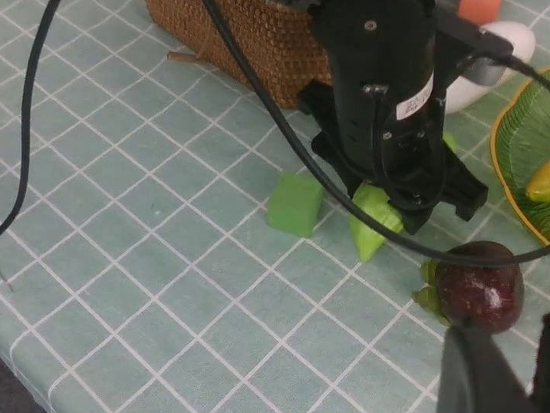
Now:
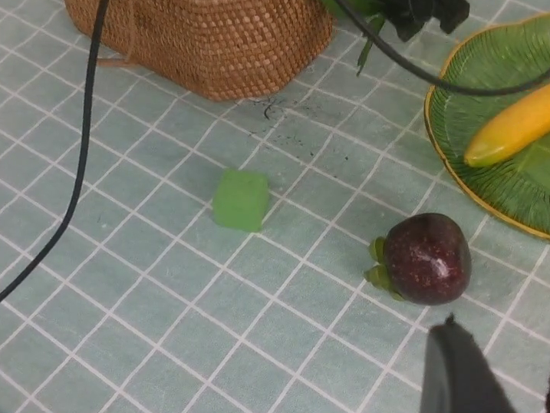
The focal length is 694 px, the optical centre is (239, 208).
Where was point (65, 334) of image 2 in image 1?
[110, 313]
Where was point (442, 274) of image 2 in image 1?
[495, 304]
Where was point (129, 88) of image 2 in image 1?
[195, 82]
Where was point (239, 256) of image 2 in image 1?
[287, 260]
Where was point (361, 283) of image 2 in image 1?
[408, 303]
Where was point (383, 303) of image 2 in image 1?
[428, 326]
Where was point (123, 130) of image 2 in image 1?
[185, 122]
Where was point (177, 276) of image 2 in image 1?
[224, 271]
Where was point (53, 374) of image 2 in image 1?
[94, 350]
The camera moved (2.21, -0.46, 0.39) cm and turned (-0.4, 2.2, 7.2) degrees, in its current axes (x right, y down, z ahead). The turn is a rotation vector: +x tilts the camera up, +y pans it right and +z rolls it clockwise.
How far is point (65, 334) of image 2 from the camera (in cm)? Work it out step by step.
Match in image 1: (110, 313)
Lens distortion: small
Without the rotation = (110, 313) rotated by (0.4, -2.2, -7.2) degrees = (96, 326)
Shift in x = 96 - 65 = 31 px
Pixels from centre = 96 - 239 = -143 px
Depth = (focal length · move right - pixels from centre · move ahead) / shift = (694 · 2.21 - (-143) · 0.39) / 31 = (1533.74 - (-55.77)) / 31 = 1589.51 / 31 = 51.3 cm
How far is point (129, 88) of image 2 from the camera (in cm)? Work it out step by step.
Match in image 1: (195, 82)
Lens distortion: small
Without the rotation = (195, 82) rotated by (0.4, -2.2, -7.2) degrees = (152, 85)
Shift in x = 152 - 129 = 23 px
Pixels from centre = 152 - 239 = -87 px
Depth = (focal length · move right - pixels from centre · move ahead) / shift = (694 · 2.21 - (-87) · 0.39) / 23 = (1533.74 - (-33.93)) / 23 = 1567.67 / 23 = 68.2 cm
